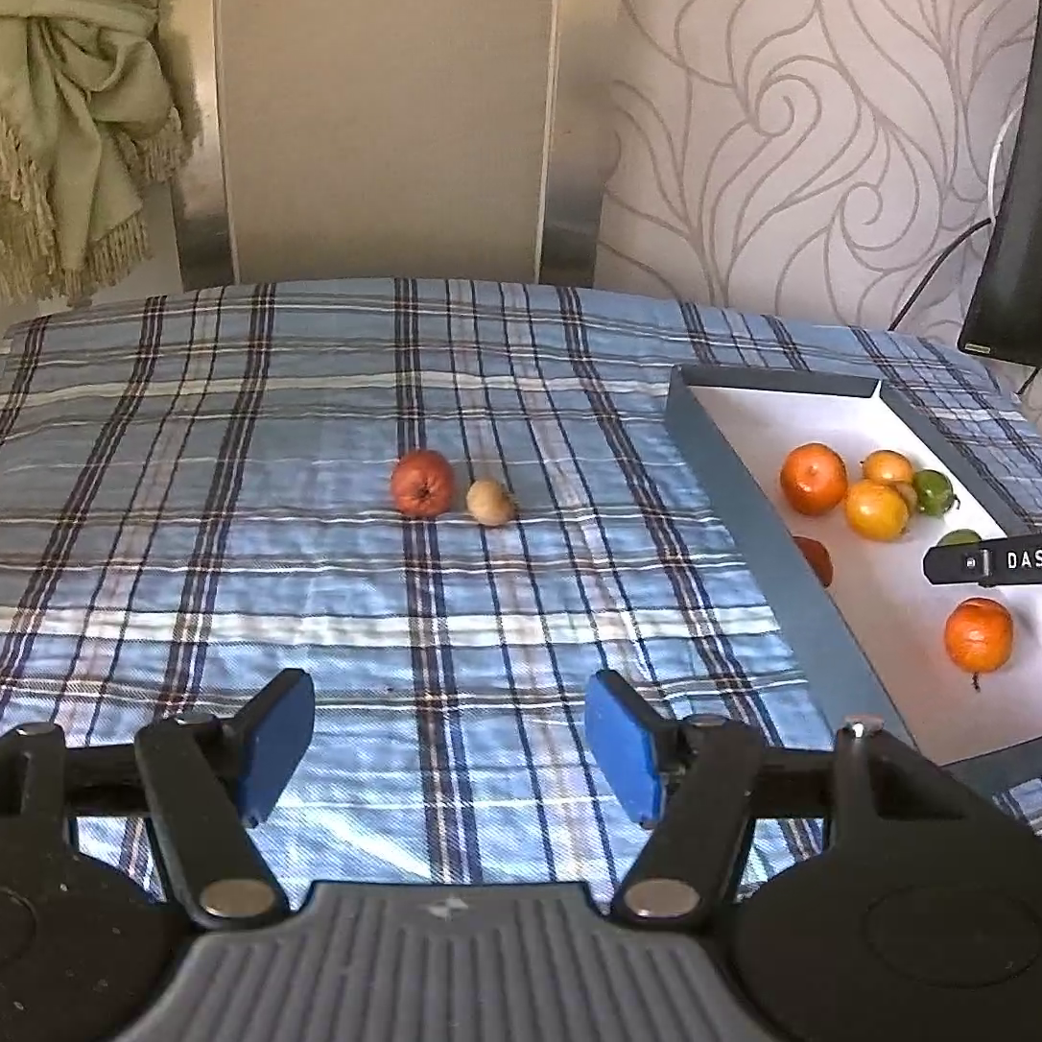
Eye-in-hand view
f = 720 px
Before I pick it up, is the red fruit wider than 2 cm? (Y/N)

Y

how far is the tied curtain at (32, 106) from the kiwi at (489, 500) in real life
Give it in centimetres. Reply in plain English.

The kiwi and the tied curtain are 41 cm apart.

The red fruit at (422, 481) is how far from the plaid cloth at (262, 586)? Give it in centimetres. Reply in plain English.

Between the plaid cloth and the red fruit, the distance is 9 cm.

